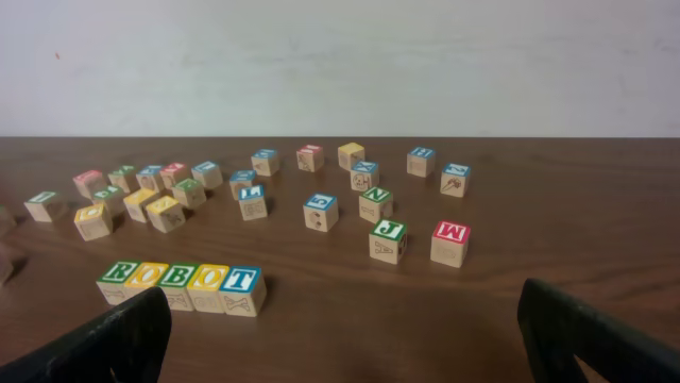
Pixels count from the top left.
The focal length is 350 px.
Can you tell me which is farther away, point [301, 75] or point [70, 257]?
Answer:
point [301, 75]
I'd like the distance from the camera to point [30, 237]. I need it in cm. No need to be exact. Write numbers in words.
Answer:
forty-four centimetres
So how much further back is point [231, 120] than point [240, 219], then in cm? No need to be exact. Write numbers in words.
Answer:
twenty-four centimetres
At what distance from the camera does point [496, 46] appear in cm? No need to be exact. Write numbers in words.
Answer:
fifty-two centimetres
Camera-to-point [299, 192] range in cm? No need to be exact. Write numbers in words.
Answer:
forty-eight centimetres
